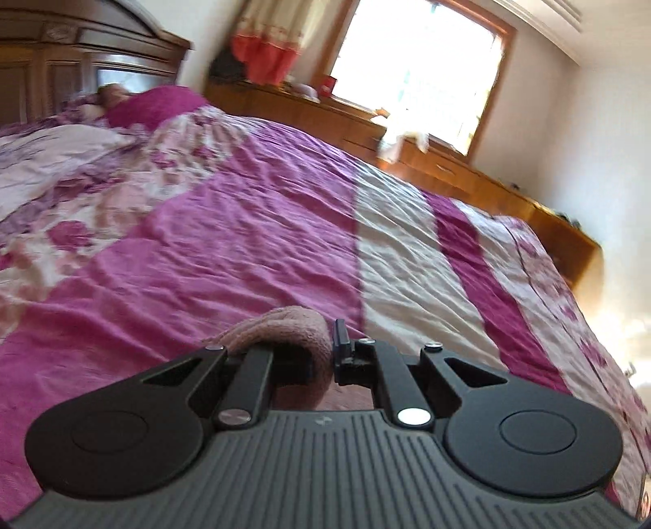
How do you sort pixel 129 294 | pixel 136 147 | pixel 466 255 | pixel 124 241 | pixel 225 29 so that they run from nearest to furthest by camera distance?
pixel 129 294
pixel 124 241
pixel 136 147
pixel 466 255
pixel 225 29

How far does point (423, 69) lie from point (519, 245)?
6.862 feet

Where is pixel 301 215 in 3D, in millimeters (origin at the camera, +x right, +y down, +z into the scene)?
(-60, -100, 754)

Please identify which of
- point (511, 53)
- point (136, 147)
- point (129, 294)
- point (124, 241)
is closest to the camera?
point (129, 294)

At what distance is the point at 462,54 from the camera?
7.206ft

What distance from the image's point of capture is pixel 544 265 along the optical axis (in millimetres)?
1026

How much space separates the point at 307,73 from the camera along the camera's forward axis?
2304 millimetres

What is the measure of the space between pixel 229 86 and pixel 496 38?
251.1 centimetres

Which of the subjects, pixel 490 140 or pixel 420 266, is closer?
pixel 420 266

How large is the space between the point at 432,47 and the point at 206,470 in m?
3.094

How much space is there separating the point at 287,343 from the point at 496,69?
3120mm

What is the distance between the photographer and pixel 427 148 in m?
2.154

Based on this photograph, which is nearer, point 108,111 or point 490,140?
point 108,111

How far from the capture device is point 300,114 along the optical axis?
82.15 inches

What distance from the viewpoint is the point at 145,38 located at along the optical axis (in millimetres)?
1023

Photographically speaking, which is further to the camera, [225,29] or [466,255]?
[225,29]

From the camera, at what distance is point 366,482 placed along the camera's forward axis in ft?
0.137

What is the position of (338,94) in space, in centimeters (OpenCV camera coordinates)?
(11.7, -145.0, 246.8)

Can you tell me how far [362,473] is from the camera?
0.044 metres

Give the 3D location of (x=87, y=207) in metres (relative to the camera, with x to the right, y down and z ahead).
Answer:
(-0.456, -0.092, 0.446)

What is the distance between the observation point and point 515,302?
702 mm

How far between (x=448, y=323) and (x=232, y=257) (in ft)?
1.349

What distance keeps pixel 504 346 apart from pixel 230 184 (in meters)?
0.761
